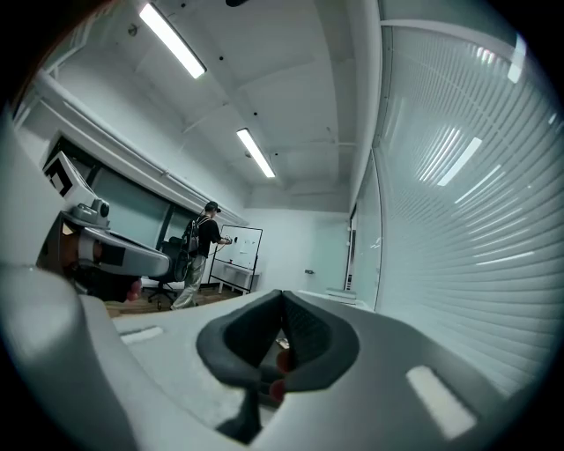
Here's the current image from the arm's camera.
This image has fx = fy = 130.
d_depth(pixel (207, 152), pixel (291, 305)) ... 2.6 m
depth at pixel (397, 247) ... 0.6 m
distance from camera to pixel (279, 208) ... 3.8 m
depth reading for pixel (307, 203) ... 3.6 m
